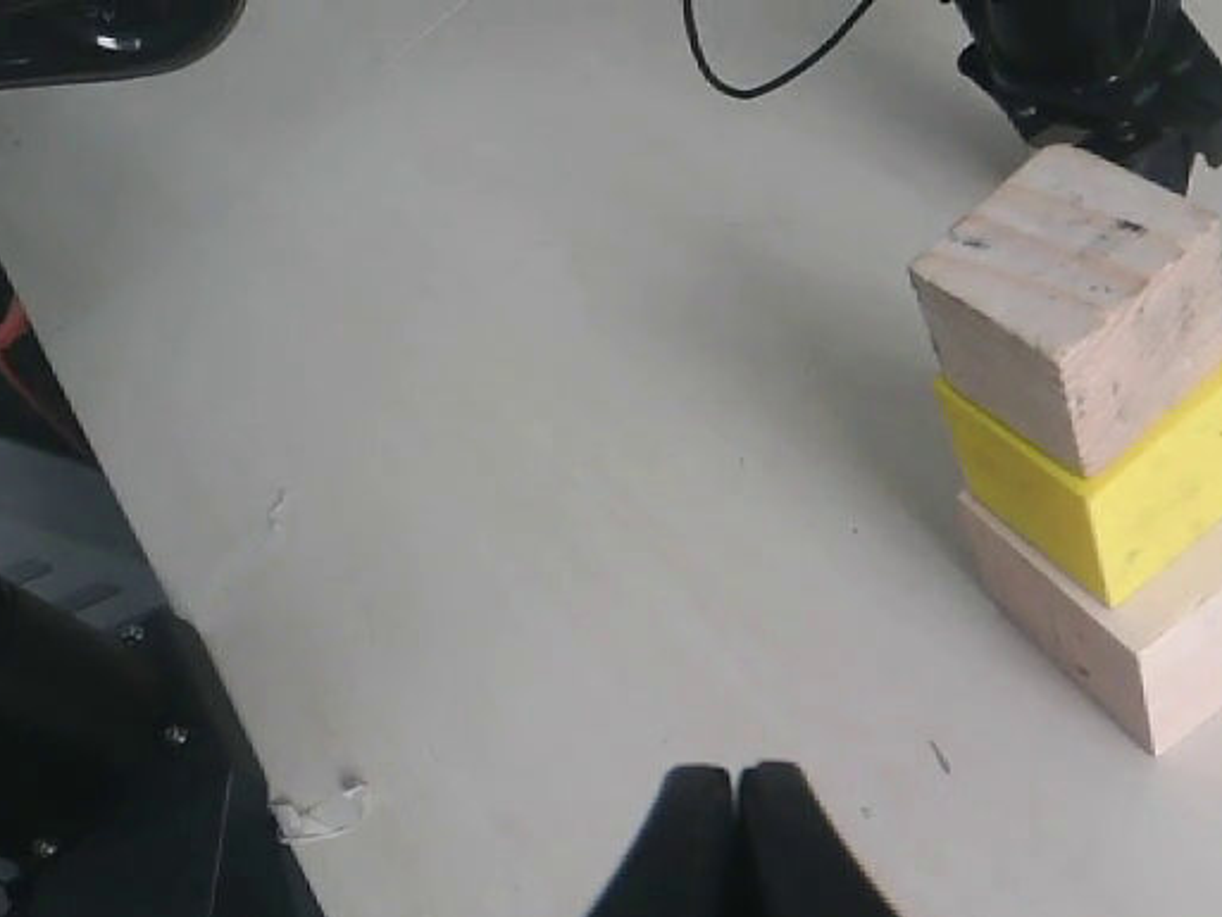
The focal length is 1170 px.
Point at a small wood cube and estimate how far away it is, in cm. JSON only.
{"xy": [1075, 296], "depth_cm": 26.5}
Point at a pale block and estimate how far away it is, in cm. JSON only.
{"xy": [1166, 656], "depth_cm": 34.0}
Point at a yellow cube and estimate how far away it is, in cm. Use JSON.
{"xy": [1113, 525], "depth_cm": 30.7}
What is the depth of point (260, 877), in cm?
51.0
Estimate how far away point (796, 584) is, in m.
0.48
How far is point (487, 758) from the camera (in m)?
0.49
